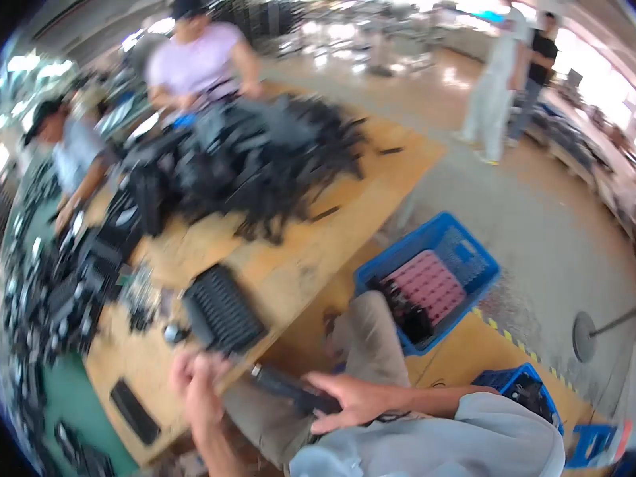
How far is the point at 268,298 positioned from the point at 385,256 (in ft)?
2.183

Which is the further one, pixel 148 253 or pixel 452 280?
pixel 452 280

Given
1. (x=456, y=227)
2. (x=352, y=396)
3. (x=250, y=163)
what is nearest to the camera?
(x=352, y=396)

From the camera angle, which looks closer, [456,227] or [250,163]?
[250,163]

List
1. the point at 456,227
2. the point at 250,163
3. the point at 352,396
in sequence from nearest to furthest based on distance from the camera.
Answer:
the point at 352,396, the point at 250,163, the point at 456,227

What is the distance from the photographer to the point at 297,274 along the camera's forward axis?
1.563 ft

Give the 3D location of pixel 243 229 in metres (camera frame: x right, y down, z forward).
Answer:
(-0.169, -0.020, 0.538)

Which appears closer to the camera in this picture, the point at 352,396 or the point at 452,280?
the point at 352,396

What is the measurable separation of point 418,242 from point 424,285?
242mm

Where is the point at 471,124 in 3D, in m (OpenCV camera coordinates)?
(1.240, -0.947, 1.548)

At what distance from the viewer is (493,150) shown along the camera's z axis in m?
1.579

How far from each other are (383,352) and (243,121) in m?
0.684

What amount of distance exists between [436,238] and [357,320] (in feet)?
2.391

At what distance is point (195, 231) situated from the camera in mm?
536

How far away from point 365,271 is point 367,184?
479 mm

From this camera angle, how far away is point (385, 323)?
65.2 centimetres

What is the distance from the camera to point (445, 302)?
1.104m

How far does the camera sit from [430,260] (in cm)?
124.4

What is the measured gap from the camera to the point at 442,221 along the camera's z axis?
108.9 centimetres

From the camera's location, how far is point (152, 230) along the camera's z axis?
0.552 m

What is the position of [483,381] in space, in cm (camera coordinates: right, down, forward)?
(74.2, 65.3, 77.3)

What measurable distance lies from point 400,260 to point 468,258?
0.362 m

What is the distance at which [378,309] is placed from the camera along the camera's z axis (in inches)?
26.73
